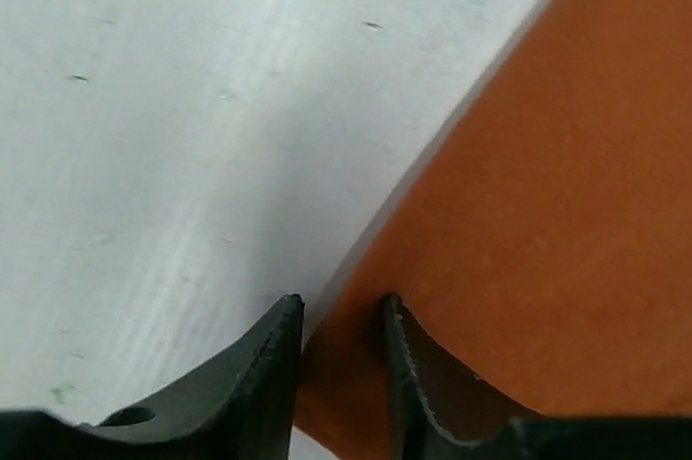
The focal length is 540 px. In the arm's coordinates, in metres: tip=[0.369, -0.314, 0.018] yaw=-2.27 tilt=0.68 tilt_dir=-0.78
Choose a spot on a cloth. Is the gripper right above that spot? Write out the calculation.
Cloth: pixel (597, 243)
Where the gripper would land: (343, 301)
Offset right in the image: about 0.071 m
Offset up in the image: about 0.015 m
Image right, in the arm's axes = (cos(yaw), sin(yaw)) = (cos(-2.27), sin(-2.27)) = (-0.644, -0.765)
Image up, in the arm's axes = (-sin(yaw), cos(yaw)) = (0.765, -0.644)
Move = offset right * image right + offset up * image up = 0.071 * (-0.644, -0.765) + 0.015 * (0.765, -0.644) = (-0.034, -0.064) m
Goal = tip + move = (0.369, -0.314) + (-0.034, -0.064) = (0.335, -0.378) m
Length of the move = sqrt((-0.034)^2 + (-0.064)^2) = 0.072 m
Lined up (within 0.02 m)? 0.072 >= 0.02, so no
